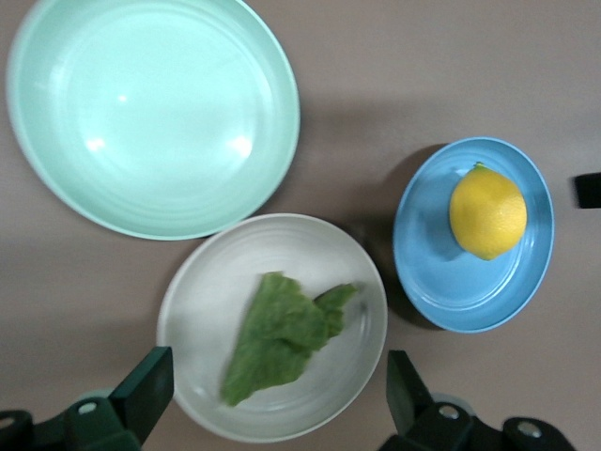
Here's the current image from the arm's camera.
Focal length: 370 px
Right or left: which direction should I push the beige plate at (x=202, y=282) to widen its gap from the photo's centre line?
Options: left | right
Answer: left
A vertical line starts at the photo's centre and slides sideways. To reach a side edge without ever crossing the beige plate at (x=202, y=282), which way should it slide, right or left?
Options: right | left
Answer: right
